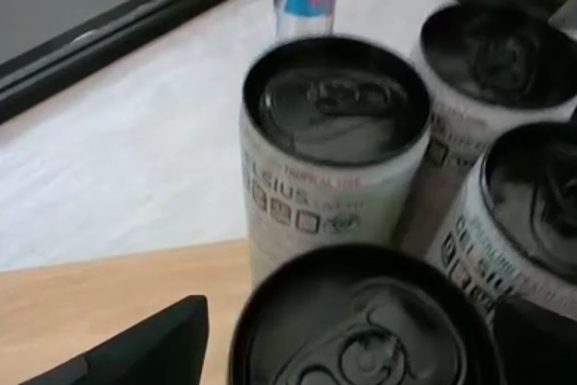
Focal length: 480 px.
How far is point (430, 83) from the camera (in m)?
0.145
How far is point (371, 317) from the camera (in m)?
0.100
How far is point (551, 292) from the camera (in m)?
0.111
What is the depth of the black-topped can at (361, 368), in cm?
9.4
